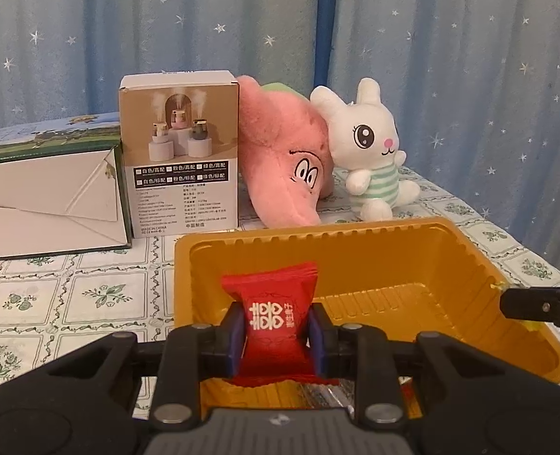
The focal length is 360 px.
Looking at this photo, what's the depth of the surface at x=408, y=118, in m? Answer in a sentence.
The z-distance from the camera to the surface at x=408, y=118 is 0.680 m.

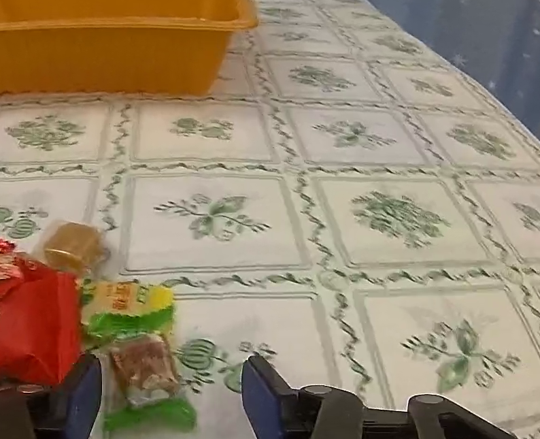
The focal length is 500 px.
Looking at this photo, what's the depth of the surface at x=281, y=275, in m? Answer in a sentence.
The z-distance from the camera to the surface at x=281, y=275 is 0.221 m.

